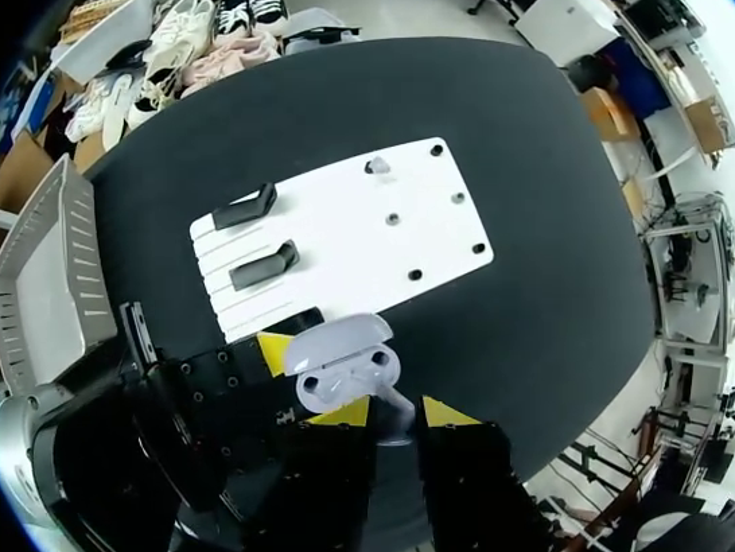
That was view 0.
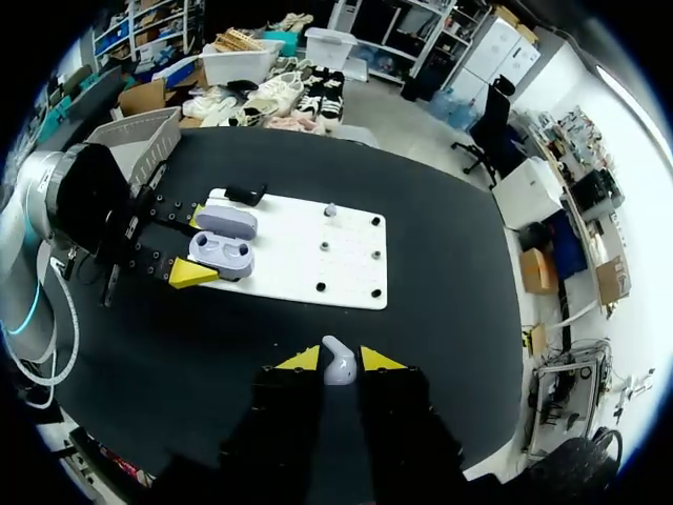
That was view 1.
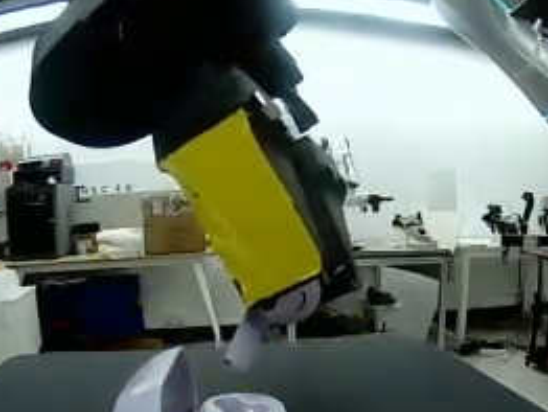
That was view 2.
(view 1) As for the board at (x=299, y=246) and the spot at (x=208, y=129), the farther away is the spot at (x=208, y=129).
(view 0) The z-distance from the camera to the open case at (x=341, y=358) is 11.1 centimeters.
